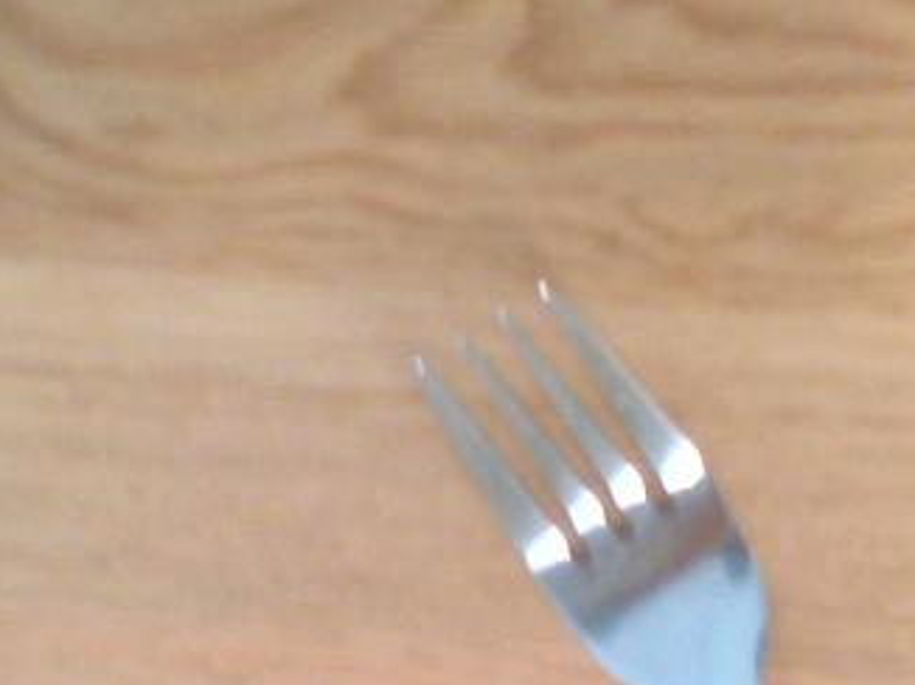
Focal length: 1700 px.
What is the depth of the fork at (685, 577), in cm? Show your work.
Physical size ≈ 2.6 cm
Endpoints: (582, 638), (745, 543)
Size in pixels = √((745 − 582)² + (638 − 543)²) = 189 px
Depth = focal length × physical size / size in pixels = 1700 × 2.6 / 189 = 23.4 cm
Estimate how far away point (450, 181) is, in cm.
24.4
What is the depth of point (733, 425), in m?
0.237
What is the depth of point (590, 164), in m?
0.243
